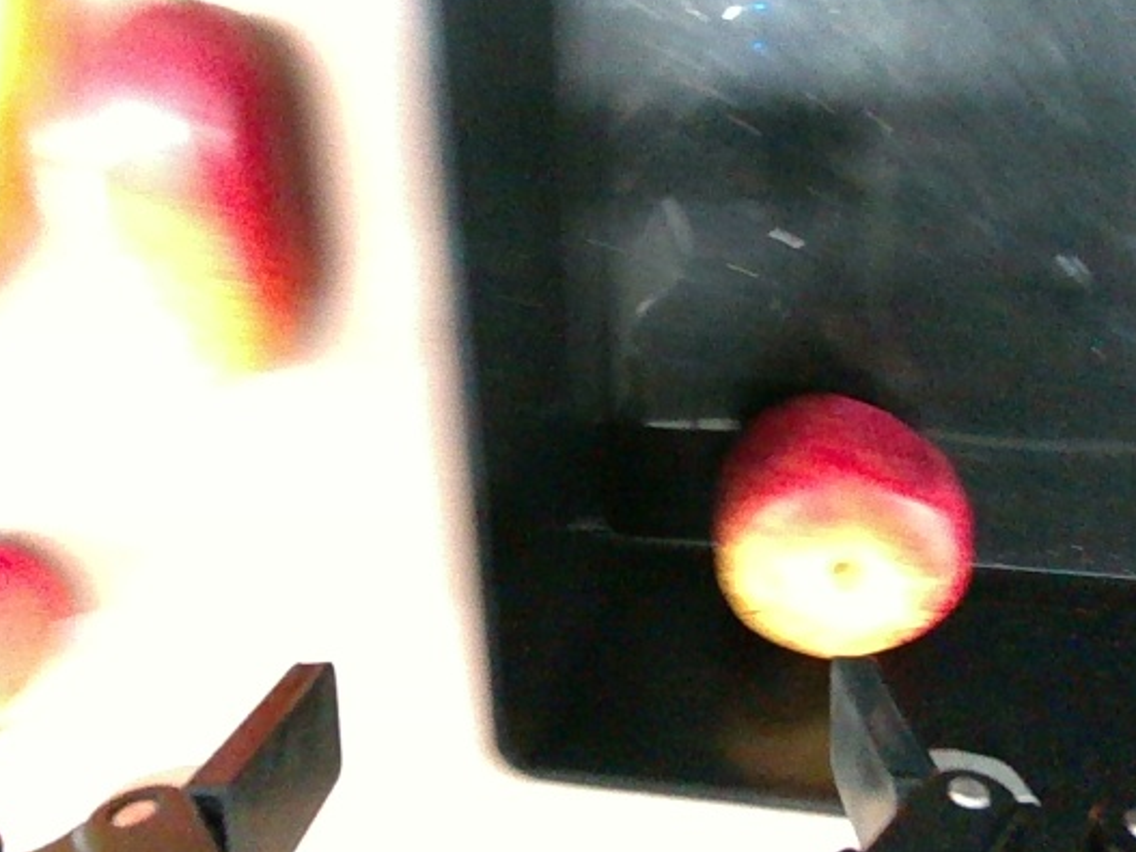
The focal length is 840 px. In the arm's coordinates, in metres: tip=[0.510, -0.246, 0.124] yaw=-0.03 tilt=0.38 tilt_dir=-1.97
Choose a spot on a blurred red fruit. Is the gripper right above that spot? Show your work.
Blurred red fruit: at (3, 611)
Spot straight below the gripper: (664, 382)
Error right in the image ≈ -0.261 m
Error up in the image ≈ -0.099 m
Image right, in the arm's axes = (cos(yaw), sin(yaw)) = (cos(-0.03), sin(-0.03)) = (1.000, -0.030)
Image up, in the arm's axes = (-sin(yaw), cos(yaw)) = (0.030, 1.000)
Move = error right × image right + error up × image up = -0.261 × (1.000, -0.030) + (-0.099) × (0.030, 1.000) = (-0.264, -0.091) m
Goal = tip + move = (0.510, -0.246) + (-0.264, -0.091) = (0.246, -0.337) m
Distance to move = √((-0.264)² + (-0.091)²) = 0.279 m
Lined up (within 0.02 m)? 0.279 ≥ 0.02, so no
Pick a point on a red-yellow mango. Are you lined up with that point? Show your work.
Red-yellow mango: at (218, 177)
Spot straight below the gripper: (664, 382)
Error right in the image ≈ -0.114 m
Error up in the image ≈ 0.077 m
Image right, in the arm's axes = (cos(yaw), sin(yaw)) = (cos(-0.03), sin(-0.03)) = (1.000, -0.030)
Image up, in the arm's axes = (-sin(yaw), cos(yaw)) = (0.030, 1.000)
Move = error right × image right + error up × image up = -0.114 × (1.000, -0.030) + 0.077 × (0.030, 1.000) = (-0.112, 0.080) m
Goal = tip + move = (0.510, -0.246) + (-0.112, 0.080) = (0.398, -0.166) m
Distance to move = √((-0.112)² + 0.080²) = 0.138 m
Lined up (within 0.02 m)? 0.138 ≥ 0.02, so no
